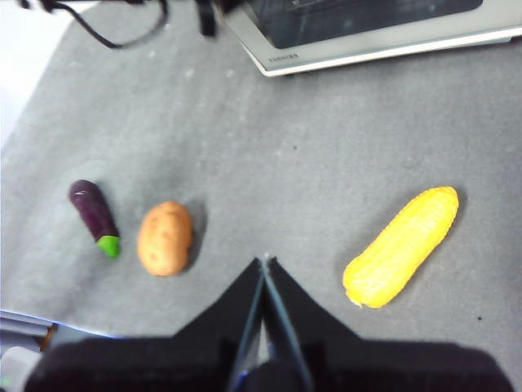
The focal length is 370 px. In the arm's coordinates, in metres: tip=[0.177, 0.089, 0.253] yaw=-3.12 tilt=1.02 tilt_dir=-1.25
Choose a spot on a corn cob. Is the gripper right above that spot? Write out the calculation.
Corn cob: at (401, 246)
Where the gripper would land: (384, 365)
Gap right in the picture ≈ 0.037 m
Gap up in the picture ≈ 0.081 m
Picture right, in the arm's axes = (cos(yaw), sin(yaw)) = (cos(-3.12), sin(-3.12)) = (-1.000, -0.022)
Picture up, in the arm's axes = (-sin(yaw), cos(yaw)) = (0.022, -1.000)
Move = gap right · picture right + gap up · picture up = 0.037 · (-1.000, -0.022) + 0.081 · (0.022, -1.000) = (-0.035, -0.082) m
Target = tip + move = (0.177, 0.089) + (-0.035, -0.082) = (0.142, 0.007) m
Distance to move = √((-0.035)² + (-0.082)²) = 0.089 m
Lined up (within 0.02 m)? 0.089 ≥ 0.02, so no
